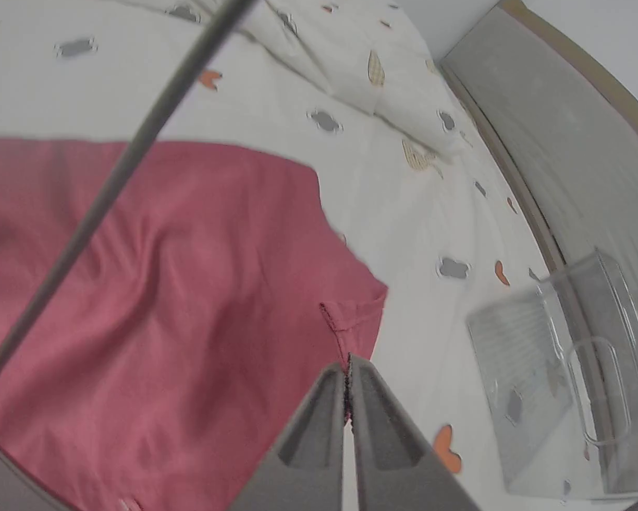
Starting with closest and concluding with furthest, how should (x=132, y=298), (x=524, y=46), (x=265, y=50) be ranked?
(x=132, y=298) < (x=265, y=50) < (x=524, y=46)

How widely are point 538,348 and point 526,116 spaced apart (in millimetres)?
619

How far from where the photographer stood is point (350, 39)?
11.46 inches

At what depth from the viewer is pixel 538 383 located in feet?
0.910

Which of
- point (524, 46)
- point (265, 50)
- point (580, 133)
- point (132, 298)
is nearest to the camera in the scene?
point (132, 298)

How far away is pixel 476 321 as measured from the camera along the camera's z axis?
26.3 cm

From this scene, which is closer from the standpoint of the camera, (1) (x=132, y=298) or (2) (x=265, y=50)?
(1) (x=132, y=298)

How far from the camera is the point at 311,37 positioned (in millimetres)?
276

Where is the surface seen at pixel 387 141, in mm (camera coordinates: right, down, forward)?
(91, -154, 338)

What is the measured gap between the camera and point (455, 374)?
22.0cm

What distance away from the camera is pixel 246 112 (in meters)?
0.236

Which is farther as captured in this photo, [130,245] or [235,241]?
[235,241]

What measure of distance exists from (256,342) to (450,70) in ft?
3.630

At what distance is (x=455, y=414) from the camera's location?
0.200 meters

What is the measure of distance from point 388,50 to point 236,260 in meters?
0.441

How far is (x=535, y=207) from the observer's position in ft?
1.738

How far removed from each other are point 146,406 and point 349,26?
471 mm

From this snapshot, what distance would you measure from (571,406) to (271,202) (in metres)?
0.536

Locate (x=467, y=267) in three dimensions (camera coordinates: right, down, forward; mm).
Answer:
(180, 18, 300)

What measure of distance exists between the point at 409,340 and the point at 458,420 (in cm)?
8.9

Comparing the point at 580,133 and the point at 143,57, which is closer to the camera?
the point at 143,57

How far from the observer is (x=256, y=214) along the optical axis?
0.168 m

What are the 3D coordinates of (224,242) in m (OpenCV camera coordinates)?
(-0.052, -0.006, 0.146)
